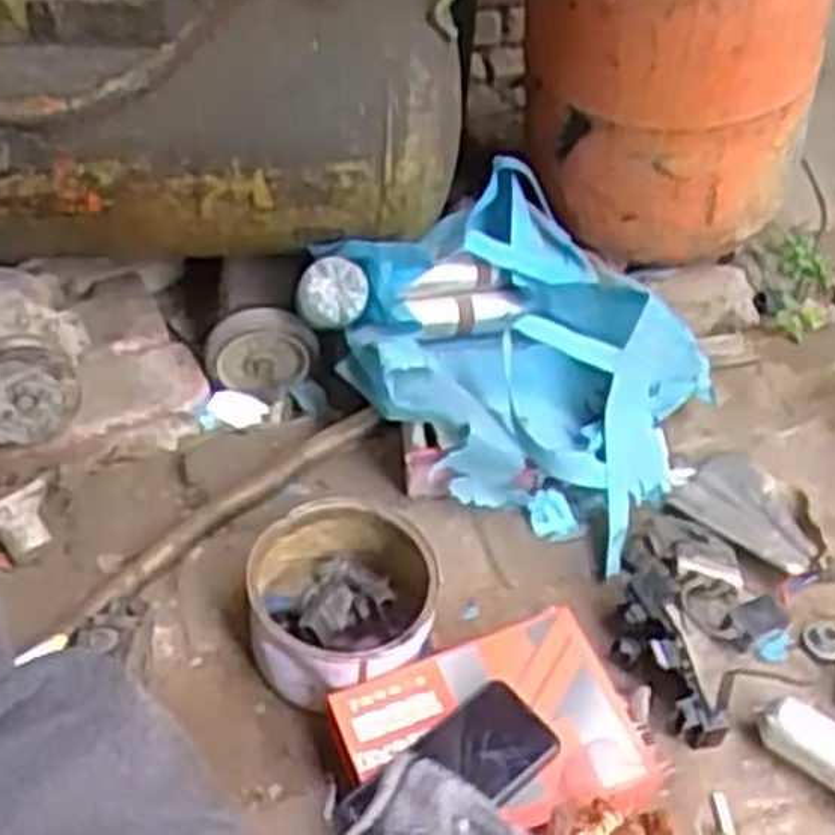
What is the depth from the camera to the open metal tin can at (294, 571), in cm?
95.0
